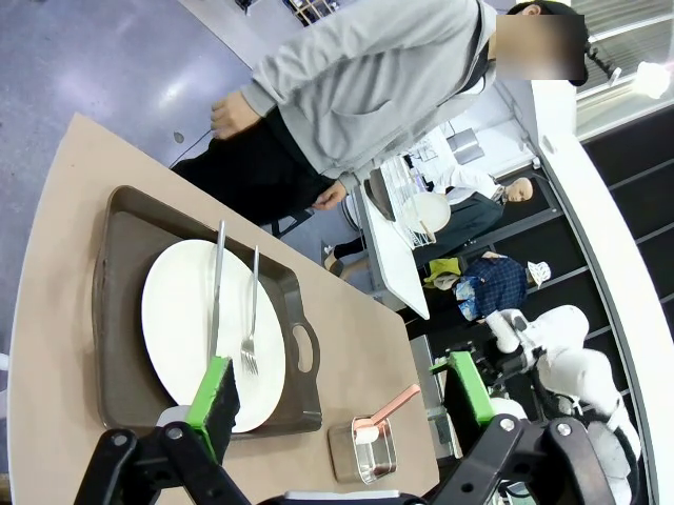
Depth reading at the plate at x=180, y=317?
1.4 feet
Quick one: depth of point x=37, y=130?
3.4 feet
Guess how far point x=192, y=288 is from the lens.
1.5 feet
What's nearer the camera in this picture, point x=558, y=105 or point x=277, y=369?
point x=277, y=369
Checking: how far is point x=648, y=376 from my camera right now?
9.5 feet
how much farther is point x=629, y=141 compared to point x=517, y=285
2.0 feet
